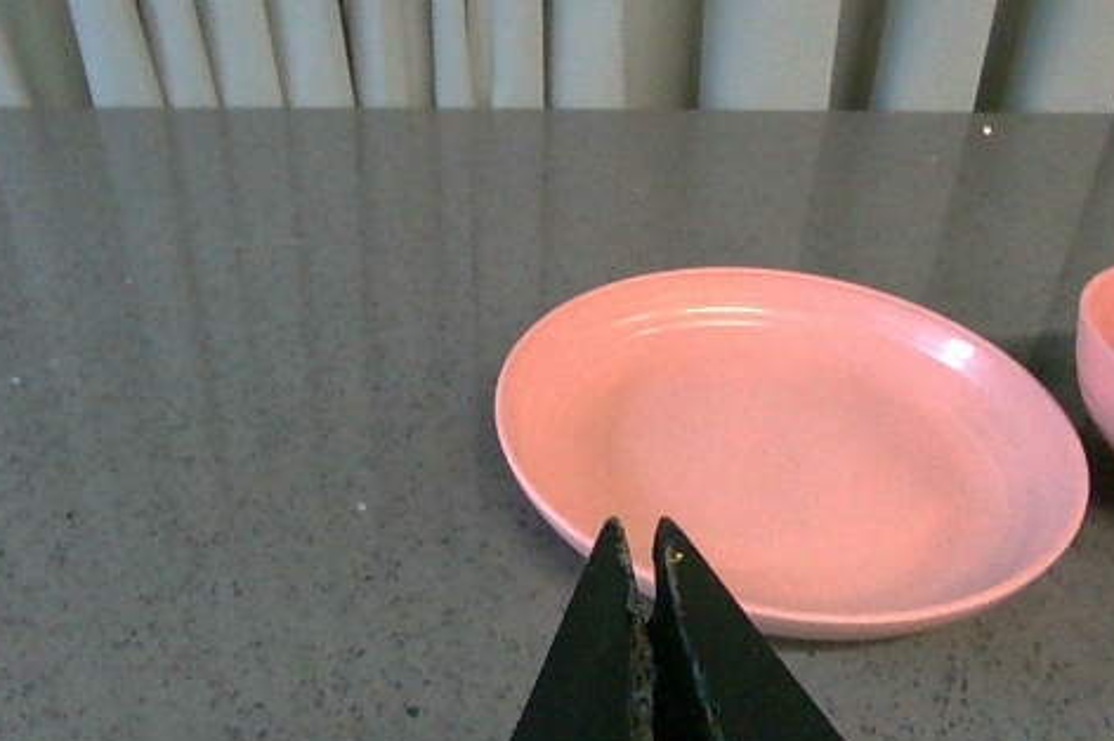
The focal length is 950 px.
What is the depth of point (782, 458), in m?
0.333
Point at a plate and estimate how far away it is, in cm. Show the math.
Position in the image: (862, 463)
Edge pixels: (505, 359), (1069, 540)
Apparent span = √((1069 − 505)² + (540 − 359)²) = 592 px
Physical span ≈ 18.6 cm
Depth = focal length × physical span ÷ apparent span = 950 × 18.6 ÷ 592 = 29.8 cm
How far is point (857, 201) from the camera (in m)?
0.554
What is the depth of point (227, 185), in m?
0.568
